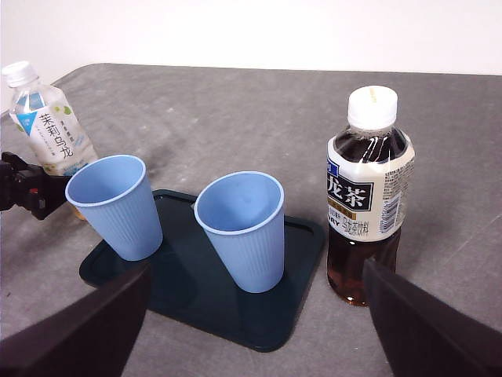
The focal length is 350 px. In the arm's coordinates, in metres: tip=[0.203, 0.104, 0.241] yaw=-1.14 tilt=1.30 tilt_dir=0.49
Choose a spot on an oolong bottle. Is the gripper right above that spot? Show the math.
Oolong bottle: pixel (369, 197)
Going straight down, the gripper lands: below the picture
Gap right in the picture ≈ 0.064 m
Gap up in the picture ≈ 0.110 m
Picture right, in the arm's axes = (cos(yaw), sin(yaw)) = (cos(-1.14), sin(-1.14)) = (0.418, -0.909)
Picture up, in the arm's axes = (-sin(yaw), cos(yaw)) = (0.909, 0.418)
Move = gap right × picture right + gap up × picture up = 0.064 × (0.418, -0.909) + 0.110 × (0.909, 0.418) = (0.127, -0.012) m
Target = tip + move = (0.203, 0.104) + (0.127, -0.012) = (0.330, 0.092) m
Length of the move = √(0.127² + (-0.012)²) = 0.128 m
Lined up (within 0.02 m)? 0.128 ≥ 0.02, so no
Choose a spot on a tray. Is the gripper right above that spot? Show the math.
Tray: pixel (197, 298)
Going straight down, the gripper lands: below the picture
Gap right in the picture ≈ -0.105 m
Gap up in the picture ≈ 0.145 m
Picture right, in the arm's axes = (cos(yaw), sin(yaw)) = (cos(-1.14), sin(-1.14)) = (0.418, -0.909)
Picture up, in the arm's axes = (-sin(yaw), cos(yaw)) = (0.909, 0.418)
Move = gap right × picture right + gap up × picture up = -0.105 × (0.418, -0.909) + 0.145 × (0.909, 0.418) = (0.088, 0.156) m
Target = tip + move = (0.203, 0.104) + (0.088, 0.156) = (0.291, 0.260) m
Length of the move = √(0.088² + 0.156²) = 0.179 m
Lined up (within 0.02 m)? 0.179 ≥ 0.02, so no
